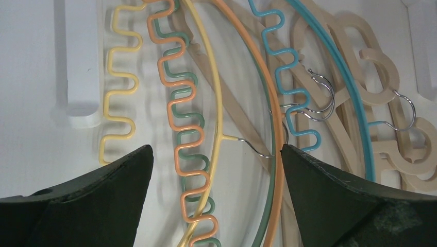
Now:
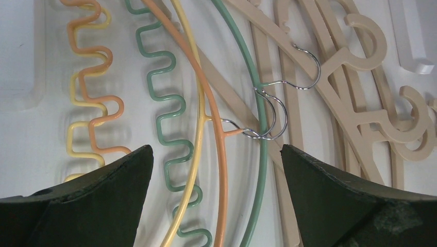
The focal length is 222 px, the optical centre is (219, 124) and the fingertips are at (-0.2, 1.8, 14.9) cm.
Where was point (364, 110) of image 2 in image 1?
[374, 140]
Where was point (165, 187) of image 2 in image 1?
[181, 199]
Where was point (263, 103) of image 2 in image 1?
[275, 127]
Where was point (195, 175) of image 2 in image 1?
[210, 188]
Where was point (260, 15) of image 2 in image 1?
[276, 42]
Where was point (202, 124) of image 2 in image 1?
[219, 142]
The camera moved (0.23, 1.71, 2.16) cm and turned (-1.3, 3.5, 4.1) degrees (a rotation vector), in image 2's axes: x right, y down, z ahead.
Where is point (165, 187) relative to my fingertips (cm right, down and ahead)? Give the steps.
In image 1: (181, 199)
Lens distortion: small
With the camera's turn undone = (181, 199) rotated by (1.3, -3.5, -4.1) degrees = (173, 197)
Parallax in y = 197 - 187 = 10 px
Pixels from centre = 197 - 124 = 73 px
Depth = (focal length × move down - pixels from centre × move ahead) / parallax = (222 × 1.71 - 73 × 2.16) / 10 = (379.62 - 157.68) / 10 = 221.94 / 10 = 22.2 cm
Right of the camera = (x - centre x) × depth / focal length = (165 - 219) × 22.2 / 222 = -5.4 cm
Down from the camera = (y - centre y) × depth / focal length = (187 - 124) × 22.2 / 222 = 6.3 cm
From the fingertips = (right, down, depth) - fingertips = (-5.4, 6.3, 22.2) - (-0.2, 1.8, 14.9) = (-5.2, 4.5, 7.3) cm
Between the fingers? no
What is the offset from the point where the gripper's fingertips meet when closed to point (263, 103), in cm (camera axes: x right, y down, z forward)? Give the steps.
In image 1: (275, 127)
Lens distortion: small, but the point shifts too little to triangulate reliably
Depth ≈ 25.9 cm
Right of the camera = (x - centre x) × depth / focal length = (263 - 219) × 25.9 / 222 = 5.1 cm
Down from the camera = (y - centre y) × depth / focal length = (103 - 124) × 25.9 / 222 = -2.4 cm
From the fingertips = (right, down, depth) - fingertips = (5.1, -2.4, 25.9) - (-0.2, 1.8, 14.9) = (5.3, -4.2, 11.0) cm
Between the fingers? no
